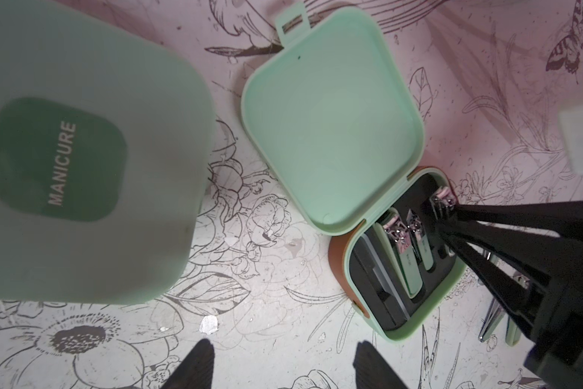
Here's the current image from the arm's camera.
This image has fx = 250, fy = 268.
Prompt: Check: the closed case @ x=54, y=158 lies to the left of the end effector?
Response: yes

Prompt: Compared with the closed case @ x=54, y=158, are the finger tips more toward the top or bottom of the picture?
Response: The finger tips are nearer the bottom of the picture than the closed case @ x=54, y=158.

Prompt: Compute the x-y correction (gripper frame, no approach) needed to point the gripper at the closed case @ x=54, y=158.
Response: The gripper should go 8.8 centimeters left and 6.2 centimeters up.

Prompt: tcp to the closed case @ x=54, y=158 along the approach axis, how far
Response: 3.2 centimeters ahead.

